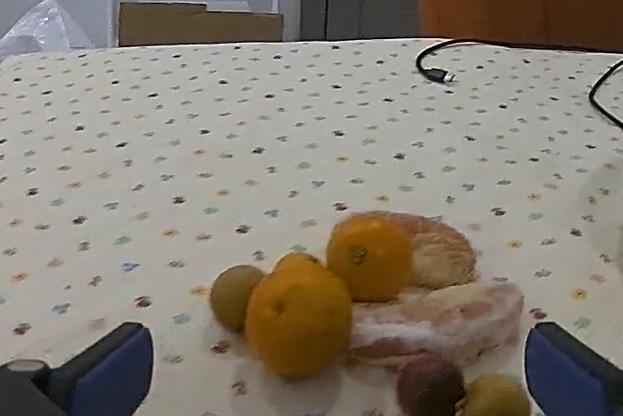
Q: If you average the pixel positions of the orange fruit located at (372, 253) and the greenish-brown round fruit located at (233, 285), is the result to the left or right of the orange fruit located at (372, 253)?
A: Left.
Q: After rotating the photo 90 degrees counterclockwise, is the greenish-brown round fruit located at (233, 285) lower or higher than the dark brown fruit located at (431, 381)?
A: Lower.
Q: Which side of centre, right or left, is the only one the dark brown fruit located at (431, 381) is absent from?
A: Left.
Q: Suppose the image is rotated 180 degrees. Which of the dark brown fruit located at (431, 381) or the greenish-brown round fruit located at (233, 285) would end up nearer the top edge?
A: The dark brown fruit.
